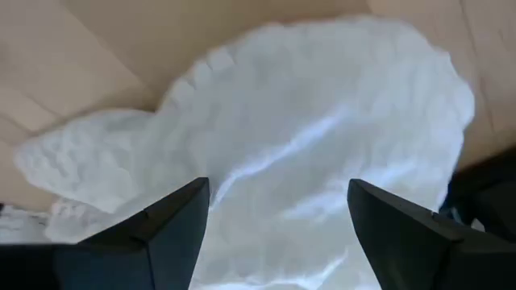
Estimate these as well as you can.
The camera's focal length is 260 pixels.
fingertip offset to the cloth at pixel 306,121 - 19 mm right, 13 mm up, 60 mm forward
